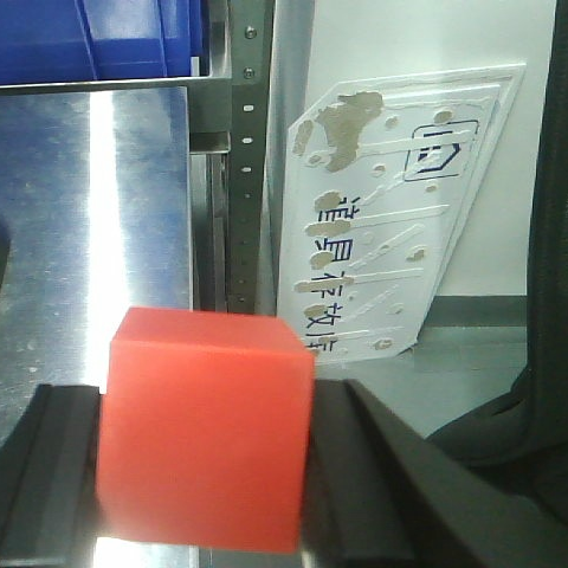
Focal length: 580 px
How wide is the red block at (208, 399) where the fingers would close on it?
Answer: 3.3 centimeters.
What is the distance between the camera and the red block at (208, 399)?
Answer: 9.1 centimeters.
